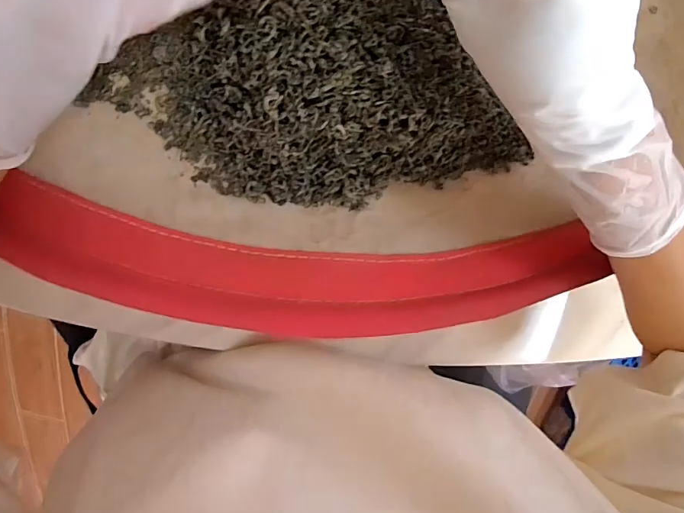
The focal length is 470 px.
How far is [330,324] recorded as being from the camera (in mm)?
252

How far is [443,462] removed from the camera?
0.205 m

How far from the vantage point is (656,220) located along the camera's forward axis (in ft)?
0.604

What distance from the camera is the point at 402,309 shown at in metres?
0.257

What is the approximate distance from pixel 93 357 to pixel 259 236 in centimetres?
29.1

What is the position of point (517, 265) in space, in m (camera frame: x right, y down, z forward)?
(0.103, 0.007, 0.266)

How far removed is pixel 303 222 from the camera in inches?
10.20

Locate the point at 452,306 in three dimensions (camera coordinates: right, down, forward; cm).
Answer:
(6.2, 2.9, 26.2)

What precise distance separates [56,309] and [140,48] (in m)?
0.178

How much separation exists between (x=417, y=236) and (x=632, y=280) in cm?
13.1

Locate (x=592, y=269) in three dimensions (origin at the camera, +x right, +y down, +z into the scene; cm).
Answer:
(15.8, 1.2, 27.0)

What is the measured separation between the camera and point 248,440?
0.222 metres

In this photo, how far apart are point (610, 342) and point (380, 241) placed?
287 millimetres

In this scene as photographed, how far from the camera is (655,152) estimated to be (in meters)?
0.169

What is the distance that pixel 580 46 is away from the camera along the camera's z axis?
126mm

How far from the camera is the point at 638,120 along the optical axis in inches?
6.02
